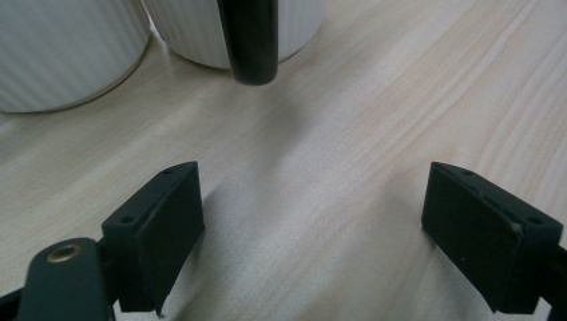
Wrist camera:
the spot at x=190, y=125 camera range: 12.4 cm
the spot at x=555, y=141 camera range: 12.1 cm
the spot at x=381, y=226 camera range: 10.4 cm
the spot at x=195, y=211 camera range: 8.5 cm
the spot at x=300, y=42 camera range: 13.3 cm
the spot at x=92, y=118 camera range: 12.6 cm
